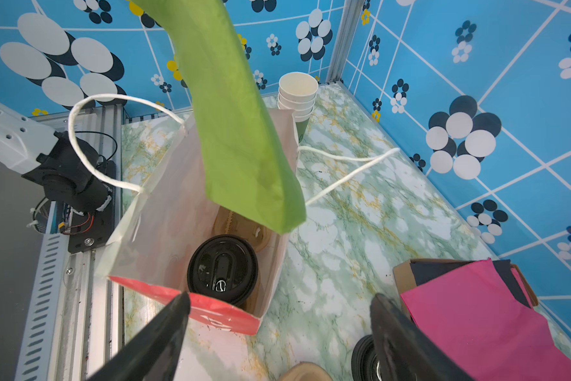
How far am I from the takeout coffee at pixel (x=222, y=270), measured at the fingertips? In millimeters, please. 193 mm
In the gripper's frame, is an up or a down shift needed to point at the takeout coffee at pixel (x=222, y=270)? down
